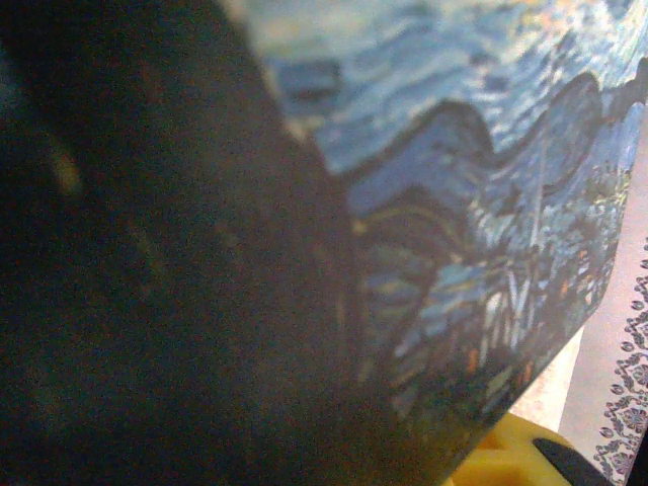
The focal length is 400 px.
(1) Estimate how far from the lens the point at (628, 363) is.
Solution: about 53.6 centimeters
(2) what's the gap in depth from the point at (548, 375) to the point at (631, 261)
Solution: about 14.8 centimeters
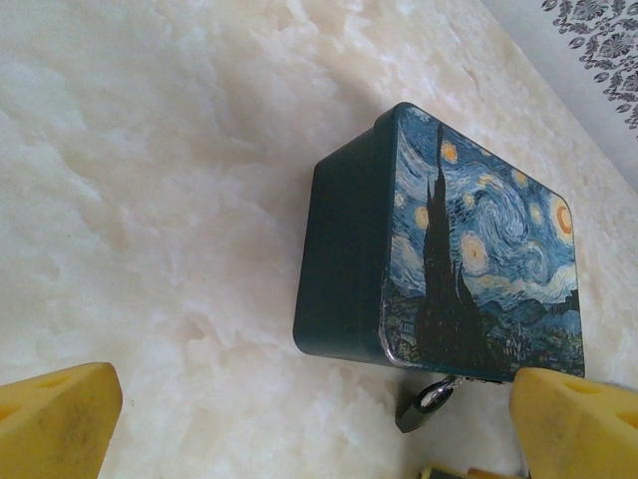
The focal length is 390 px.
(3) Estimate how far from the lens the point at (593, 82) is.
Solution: about 47.9 centimeters
